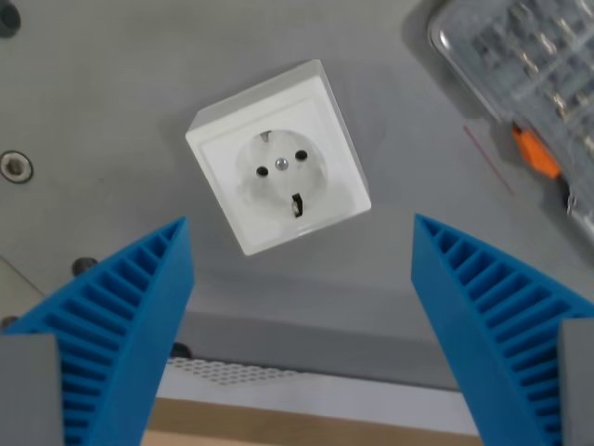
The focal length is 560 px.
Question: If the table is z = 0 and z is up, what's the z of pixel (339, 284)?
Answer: Its height is 0 cm.

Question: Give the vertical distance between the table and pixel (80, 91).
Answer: Its height is 0 cm.

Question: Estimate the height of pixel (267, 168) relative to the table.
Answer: It's 3 cm up.

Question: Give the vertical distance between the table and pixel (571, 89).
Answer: Its height is 2 cm.

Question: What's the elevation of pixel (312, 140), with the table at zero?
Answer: Its height is 5 cm.

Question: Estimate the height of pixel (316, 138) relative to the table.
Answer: It's 5 cm up.

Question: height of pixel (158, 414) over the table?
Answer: It's 5 cm up.

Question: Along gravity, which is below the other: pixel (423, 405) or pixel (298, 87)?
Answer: It's pixel (423, 405).

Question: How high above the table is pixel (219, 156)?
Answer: It's 5 cm up.

